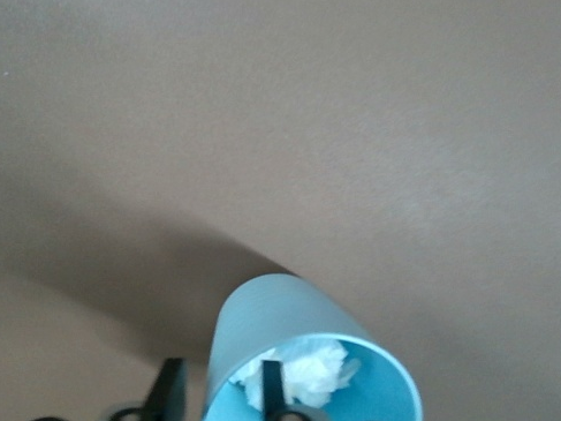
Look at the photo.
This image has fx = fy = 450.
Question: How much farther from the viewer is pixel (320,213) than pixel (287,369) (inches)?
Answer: 1.2 inches.

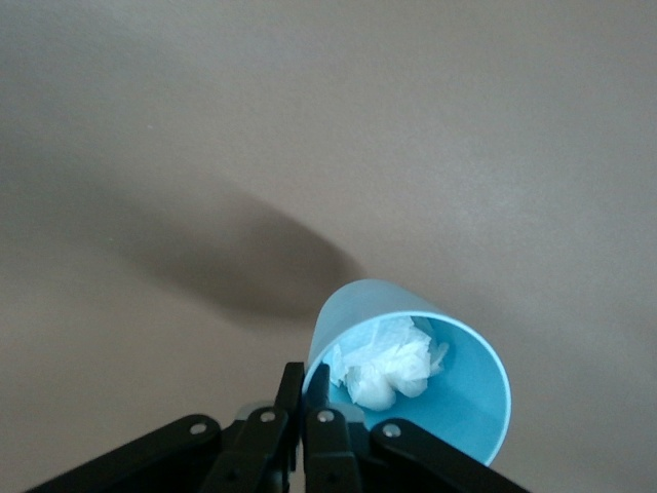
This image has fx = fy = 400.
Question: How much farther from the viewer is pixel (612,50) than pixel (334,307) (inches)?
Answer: 1.8 inches.

